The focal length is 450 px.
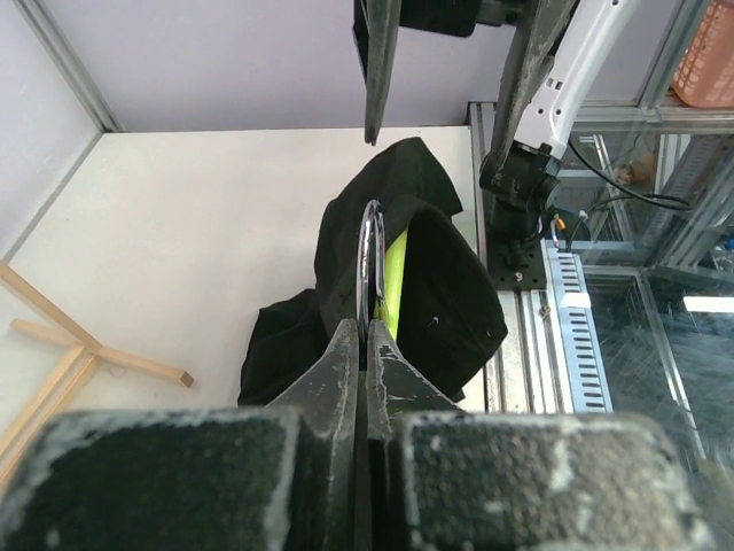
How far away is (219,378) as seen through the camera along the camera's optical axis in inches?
20.91

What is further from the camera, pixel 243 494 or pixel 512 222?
pixel 512 222

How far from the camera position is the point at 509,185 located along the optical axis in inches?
20.09

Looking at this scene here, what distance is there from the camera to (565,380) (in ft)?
1.602

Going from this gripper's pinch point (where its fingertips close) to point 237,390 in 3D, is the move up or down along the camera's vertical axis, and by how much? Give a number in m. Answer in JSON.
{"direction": "down", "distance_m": 0.115}

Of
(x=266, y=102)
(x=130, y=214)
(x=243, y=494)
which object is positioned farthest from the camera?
(x=266, y=102)

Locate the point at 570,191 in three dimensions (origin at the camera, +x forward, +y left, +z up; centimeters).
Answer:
(66.2, -29.8, 12.7)

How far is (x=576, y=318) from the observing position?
53.2 cm

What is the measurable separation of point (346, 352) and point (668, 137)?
828mm

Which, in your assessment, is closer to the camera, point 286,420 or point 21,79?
point 286,420

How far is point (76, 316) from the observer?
60.8 centimetres

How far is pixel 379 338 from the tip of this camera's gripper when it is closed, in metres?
0.025

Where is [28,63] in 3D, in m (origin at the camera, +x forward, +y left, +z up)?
(0.742, 0.575, 0.357)

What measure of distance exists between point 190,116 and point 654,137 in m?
0.844

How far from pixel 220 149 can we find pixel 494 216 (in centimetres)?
51.5

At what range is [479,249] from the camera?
607 mm

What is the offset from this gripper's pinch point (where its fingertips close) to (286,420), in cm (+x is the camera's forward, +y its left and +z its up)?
(-11.2, 0.5, 0.7)

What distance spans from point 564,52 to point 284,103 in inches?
21.00

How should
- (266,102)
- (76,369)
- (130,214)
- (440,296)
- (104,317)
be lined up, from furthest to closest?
1. (266,102)
2. (130,214)
3. (104,317)
4. (76,369)
5. (440,296)

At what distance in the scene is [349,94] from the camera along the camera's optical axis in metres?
0.813

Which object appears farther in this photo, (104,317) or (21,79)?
(21,79)

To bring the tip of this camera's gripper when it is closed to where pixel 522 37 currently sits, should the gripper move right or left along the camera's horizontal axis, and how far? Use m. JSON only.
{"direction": "right", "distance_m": 0.063}

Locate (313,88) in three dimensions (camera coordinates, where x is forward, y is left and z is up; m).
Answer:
(0.810, 0.103, 0.341)

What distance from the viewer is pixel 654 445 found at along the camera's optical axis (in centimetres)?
3.3

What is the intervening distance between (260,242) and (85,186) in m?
0.380

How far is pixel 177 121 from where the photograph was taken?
89.1 cm

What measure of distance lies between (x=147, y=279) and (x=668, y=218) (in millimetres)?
735
